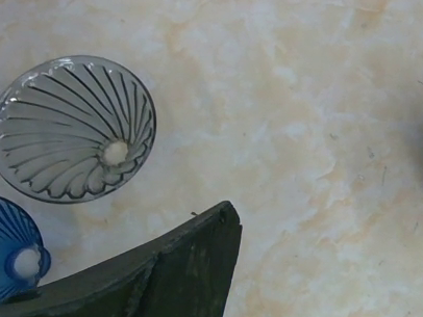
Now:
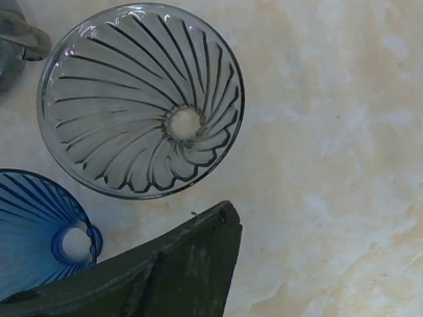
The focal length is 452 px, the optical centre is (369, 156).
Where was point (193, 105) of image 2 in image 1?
[121, 137]
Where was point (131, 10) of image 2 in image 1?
[62, 63]
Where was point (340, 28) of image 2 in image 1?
[239, 65]
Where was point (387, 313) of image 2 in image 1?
[301, 287]
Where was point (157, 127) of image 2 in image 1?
[92, 156]
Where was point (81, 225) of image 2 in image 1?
[34, 245]
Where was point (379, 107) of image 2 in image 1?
[277, 123]
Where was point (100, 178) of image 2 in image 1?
[44, 192]
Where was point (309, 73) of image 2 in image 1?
[217, 102]
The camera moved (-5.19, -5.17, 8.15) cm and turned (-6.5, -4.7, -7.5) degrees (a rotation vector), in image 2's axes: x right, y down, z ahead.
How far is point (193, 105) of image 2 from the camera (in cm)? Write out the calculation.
In image 1: (121, 137)
Lens distortion: small
With the camera's turn undone = (121, 137) rotated by (6.5, 4.7, 7.5) degrees = (172, 58)
Parallax in y = 58 − 105 = -47 px
Pixels from centre = 58 − 156 = -98 px
Depth = (focal length × move down − pixels from centre × move ahead) / parallax = (452 × (-5.17) − (-98) × 8.15) / (-47) = (-2336.84 − (-798.7)) / (-47) = -1538.14 / (-47) = 32.7 cm
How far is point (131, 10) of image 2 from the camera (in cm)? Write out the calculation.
In image 1: (62, 63)
Lens distortion: too large to triangulate
Depth by eye ≈ 24.9 cm
